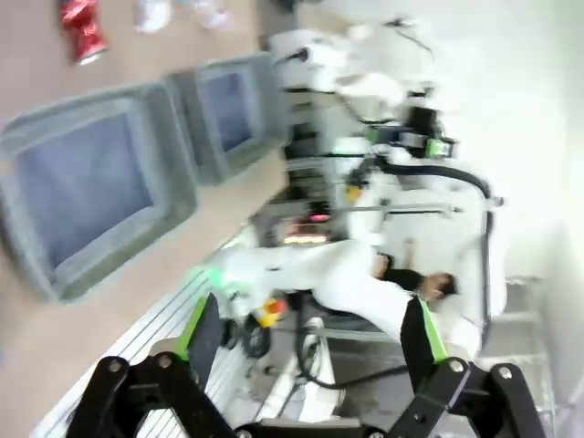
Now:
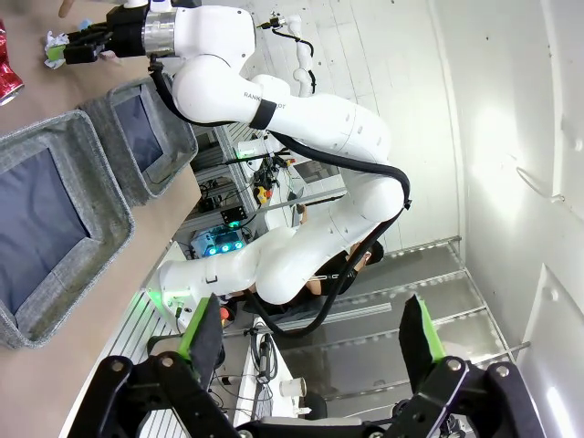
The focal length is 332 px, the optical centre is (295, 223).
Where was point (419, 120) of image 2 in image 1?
[522, 150]
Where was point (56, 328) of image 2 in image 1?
[90, 292]
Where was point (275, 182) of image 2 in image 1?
[366, 184]
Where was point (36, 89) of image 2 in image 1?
[124, 53]
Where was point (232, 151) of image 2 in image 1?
[328, 144]
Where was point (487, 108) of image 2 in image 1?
out of view
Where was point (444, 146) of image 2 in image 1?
[542, 182]
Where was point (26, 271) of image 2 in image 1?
[77, 229]
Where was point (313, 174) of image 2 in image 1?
[407, 184]
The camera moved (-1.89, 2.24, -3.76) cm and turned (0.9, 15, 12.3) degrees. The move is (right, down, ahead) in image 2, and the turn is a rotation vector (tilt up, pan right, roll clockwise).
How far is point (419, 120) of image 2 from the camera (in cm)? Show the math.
In image 1: (522, 150)
Lens distortion: too large to triangulate
Estimated depth ≈ 317.8 cm
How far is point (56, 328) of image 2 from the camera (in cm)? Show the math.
In image 1: (90, 292)
Lens distortion: too large to triangulate
Estimated depth ≈ 29.6 cm
